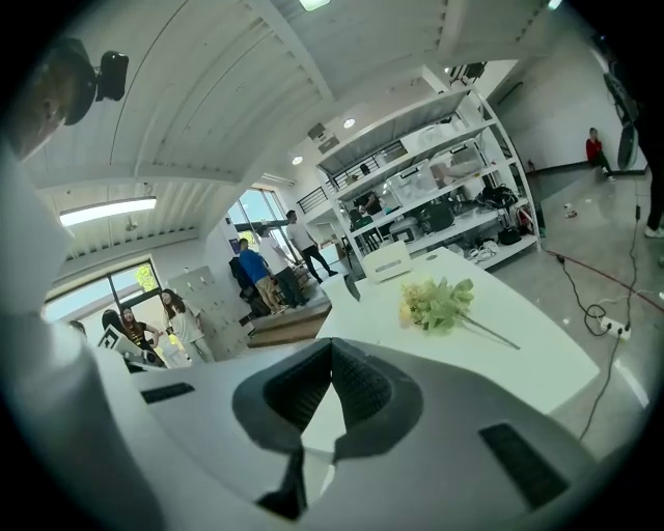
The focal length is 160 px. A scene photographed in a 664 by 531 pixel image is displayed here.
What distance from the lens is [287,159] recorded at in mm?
5795

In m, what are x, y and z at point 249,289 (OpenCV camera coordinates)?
(-1.949, 0.622, 3.435)

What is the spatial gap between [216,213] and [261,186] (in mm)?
3390

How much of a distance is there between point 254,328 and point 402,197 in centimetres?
386.1

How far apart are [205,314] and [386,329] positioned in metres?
3.177

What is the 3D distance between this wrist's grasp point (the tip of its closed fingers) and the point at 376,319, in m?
0.402

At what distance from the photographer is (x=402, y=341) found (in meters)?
0.324

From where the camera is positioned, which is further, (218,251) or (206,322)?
(218,251)

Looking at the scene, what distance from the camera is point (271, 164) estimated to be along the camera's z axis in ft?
6.860

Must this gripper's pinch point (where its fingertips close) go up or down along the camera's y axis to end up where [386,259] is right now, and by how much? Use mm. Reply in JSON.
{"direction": "up", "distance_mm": 70}

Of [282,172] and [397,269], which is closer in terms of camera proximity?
[397,269]

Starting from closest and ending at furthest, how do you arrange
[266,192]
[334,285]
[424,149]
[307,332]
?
[334,285] < [424,149] < [307,332] < [266,192]

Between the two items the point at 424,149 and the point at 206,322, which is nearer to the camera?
the point at 424,149

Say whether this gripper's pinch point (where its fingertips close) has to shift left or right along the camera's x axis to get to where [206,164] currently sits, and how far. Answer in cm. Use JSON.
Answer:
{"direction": "left", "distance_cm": 175.6}

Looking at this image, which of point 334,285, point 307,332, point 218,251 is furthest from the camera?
point 218,251

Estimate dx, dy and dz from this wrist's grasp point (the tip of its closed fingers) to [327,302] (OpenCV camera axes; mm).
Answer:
(-62, 546, 2273)

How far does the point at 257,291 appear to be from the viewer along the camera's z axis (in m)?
3.515

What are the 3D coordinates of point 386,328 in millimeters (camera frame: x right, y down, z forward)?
(150, 178, 400)

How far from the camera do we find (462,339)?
0.234 m

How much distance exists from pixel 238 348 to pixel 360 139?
380.9 centimetres

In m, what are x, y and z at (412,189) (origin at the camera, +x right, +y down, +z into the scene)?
(0.705, -0.652, 1.207)

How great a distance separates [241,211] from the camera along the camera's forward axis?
437.2 cm

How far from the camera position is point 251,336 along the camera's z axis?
3.115 meters

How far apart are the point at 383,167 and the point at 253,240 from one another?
4285 millimetres

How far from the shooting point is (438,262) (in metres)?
0.580

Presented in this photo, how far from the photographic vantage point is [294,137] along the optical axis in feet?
5.934

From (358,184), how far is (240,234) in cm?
400.1
